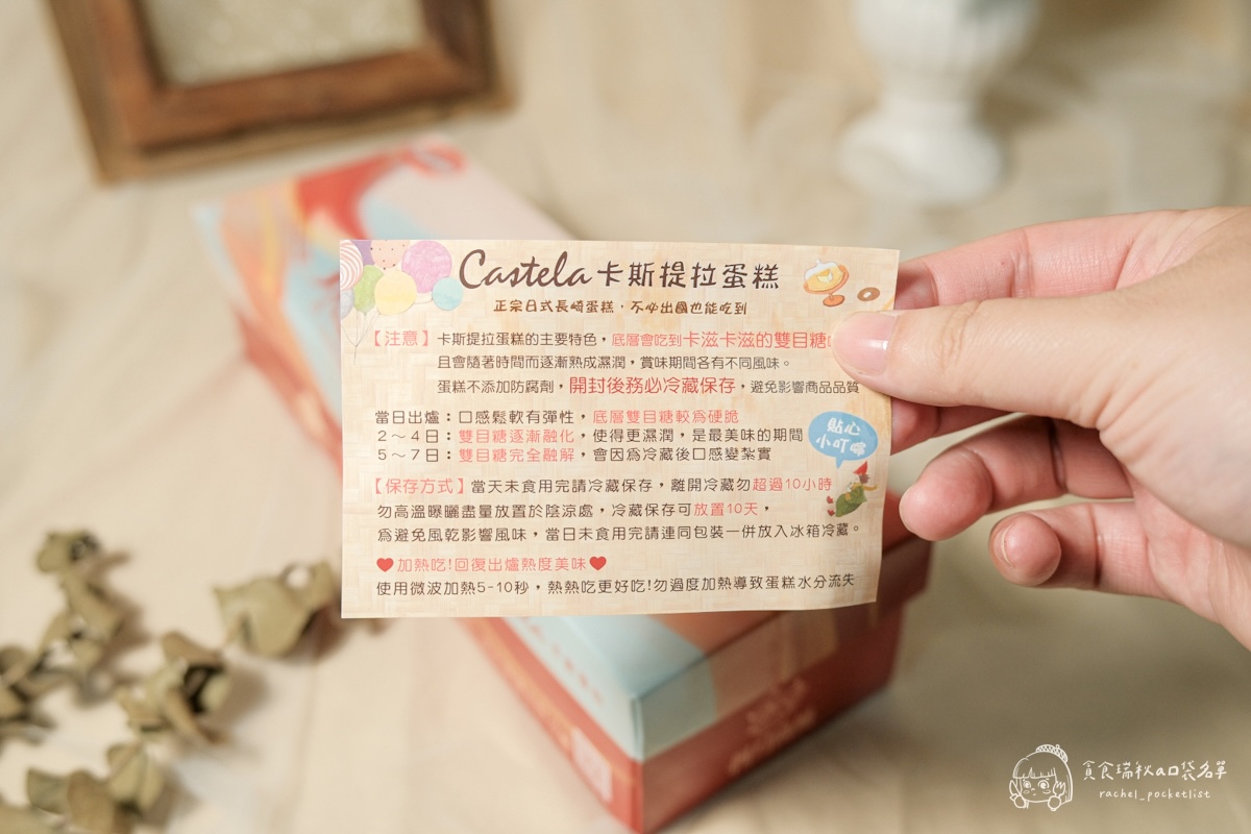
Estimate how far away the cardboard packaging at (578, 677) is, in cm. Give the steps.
Edge pixels: (352, 160), (809, 732)
Physical size ≈ 24.9 cm
Apparent size = √((809 − 352)² + (732 − 160)²) = 732 px
Focal length ≈ 1290 px
Depth = focal length × physical size / apparent size = 1290 × 24.9 / 732 = 43.9 cm
